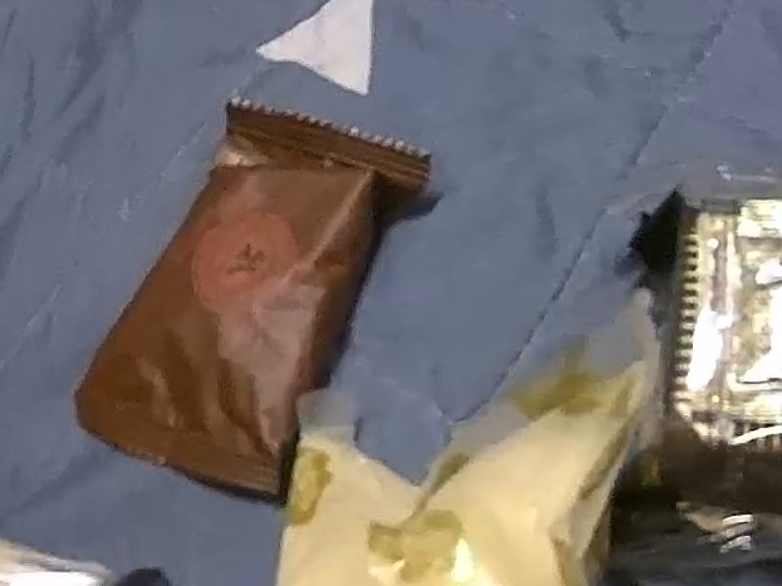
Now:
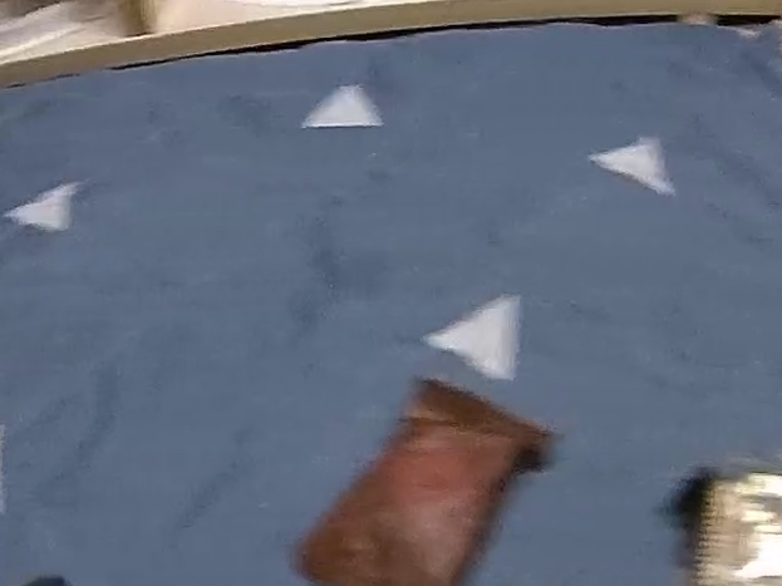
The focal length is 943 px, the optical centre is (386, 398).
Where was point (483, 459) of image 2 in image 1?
[324, 213]
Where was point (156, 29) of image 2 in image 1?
out of view
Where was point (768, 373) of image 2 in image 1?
[764, 47]
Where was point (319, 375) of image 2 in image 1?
[105, 128]
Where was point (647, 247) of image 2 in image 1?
out of view
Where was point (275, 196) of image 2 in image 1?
out of view
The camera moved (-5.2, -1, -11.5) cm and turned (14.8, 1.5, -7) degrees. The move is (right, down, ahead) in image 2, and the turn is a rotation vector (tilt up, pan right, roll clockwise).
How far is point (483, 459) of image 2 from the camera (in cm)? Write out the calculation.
In image 1: (324, 213)
Lens distortion: small
Without the rotation = (324, 213) rotated by (-14.8, -1.5, 7) degrees = (308, 451)
Shift in x = 308 - 483 = -175 px
Pixels from centre = 308 - 386 = -78 px
Depth = (focal length * move right - pixels from centre * move ahead) / shift = (943 * (-5.2) - (-78) * (-11.5)) / (-175) = (-4903.6 - 897) / (-175) = -5800.6 / (-175) = 33.1 cm
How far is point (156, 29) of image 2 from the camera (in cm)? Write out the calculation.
In image 1: out of view, so can't triangulate
Depth: about 55.1 cm
